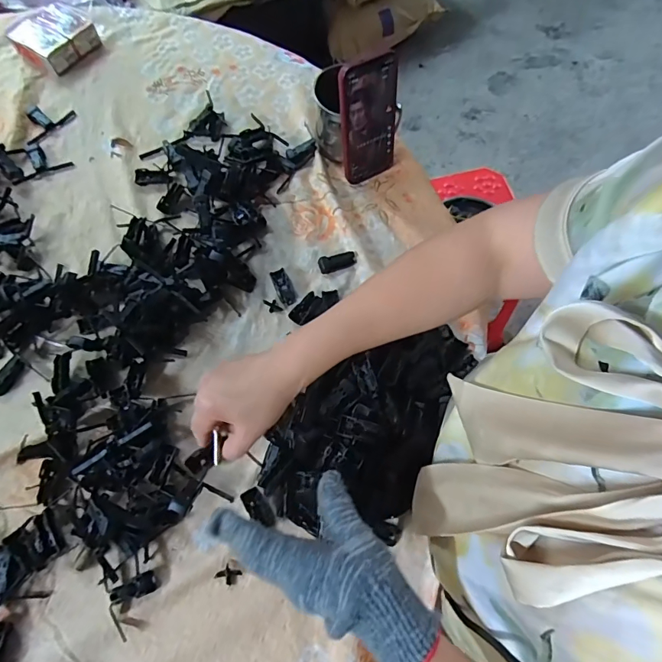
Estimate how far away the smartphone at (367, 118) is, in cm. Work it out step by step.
Edge pixels: (367, 59), (367, 180)
Physical span across the view ~ 15.5 cm
Span in the image = 180 - 59 = 121 px
Focal length ~ 440 px
Depth = focal length * physical span / span in the image = 440 * 15.5 / 121 = 56.4 cm
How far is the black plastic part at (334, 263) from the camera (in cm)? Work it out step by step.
Edge pixels: (318, 266), (356, 259)
Physical span across the view ~ 5.1 cm
Span in the image = sqrt((356 - 318)**2 + (266 - 259)**2) = 39 px
Depth = focal length * physical span / span in the image = 440 * 5.1 / 39 = 57.5 cm
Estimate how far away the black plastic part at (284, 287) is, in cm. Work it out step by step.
Edge pixels: (277, 270), (290, 305)
Physical span across the view ~ 4.8 cm
Span in the image = sqrt((290 - 277)**2 + (305 - 270)**2) = 37 px
Depth = focal length * physical span / span in the image = 440 * 4.8 / 37 = 57.1 cm
